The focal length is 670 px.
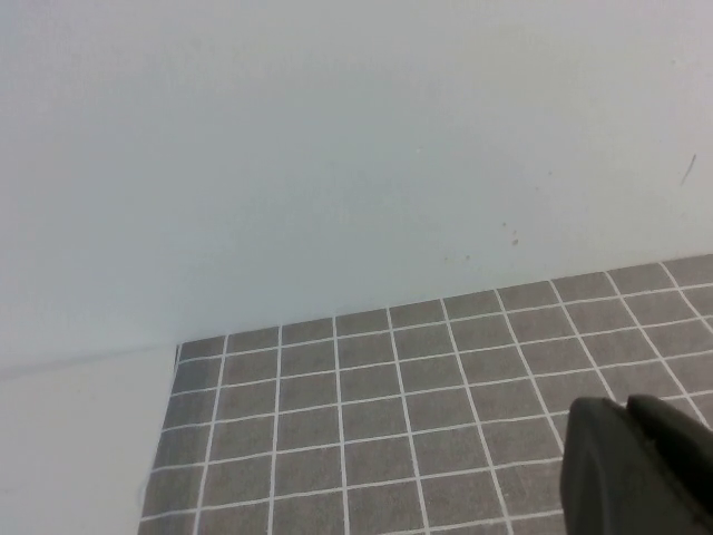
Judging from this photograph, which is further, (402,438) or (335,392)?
(335,392)

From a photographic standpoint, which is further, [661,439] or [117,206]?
[117,206]

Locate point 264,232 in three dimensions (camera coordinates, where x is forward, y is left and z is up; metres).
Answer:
(0.591, 0.077, 0.039)

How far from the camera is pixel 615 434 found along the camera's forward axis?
0.313 feet

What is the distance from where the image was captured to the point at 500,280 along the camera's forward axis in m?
0.65

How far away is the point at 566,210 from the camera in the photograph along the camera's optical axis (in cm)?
61.0

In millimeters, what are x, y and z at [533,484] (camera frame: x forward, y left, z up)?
(454, -121, -139)

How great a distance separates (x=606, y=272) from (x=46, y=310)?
0.53m

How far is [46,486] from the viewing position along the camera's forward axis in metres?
0.52

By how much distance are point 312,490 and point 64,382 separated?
286 millimetres

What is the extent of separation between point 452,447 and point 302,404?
0.431 feet

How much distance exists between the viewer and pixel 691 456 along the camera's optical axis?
89mm

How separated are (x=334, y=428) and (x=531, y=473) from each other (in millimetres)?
150

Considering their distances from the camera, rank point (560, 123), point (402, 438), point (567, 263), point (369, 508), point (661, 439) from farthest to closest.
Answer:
point (567, 263)
point (560, 123)
point (402, 438)
point (369, 508)
point (661, 439)

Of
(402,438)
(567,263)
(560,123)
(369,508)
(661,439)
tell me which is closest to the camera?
(661,439)

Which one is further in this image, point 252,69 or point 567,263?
point 567,263

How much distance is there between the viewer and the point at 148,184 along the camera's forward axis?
1.808 ft

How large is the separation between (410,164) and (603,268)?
0.23m

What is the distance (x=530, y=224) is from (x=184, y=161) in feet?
1.02

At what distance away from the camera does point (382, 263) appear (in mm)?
625

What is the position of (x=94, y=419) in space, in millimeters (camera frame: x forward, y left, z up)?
(574, 219, -121)

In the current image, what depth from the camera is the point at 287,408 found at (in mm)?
551

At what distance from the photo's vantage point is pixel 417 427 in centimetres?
51.2
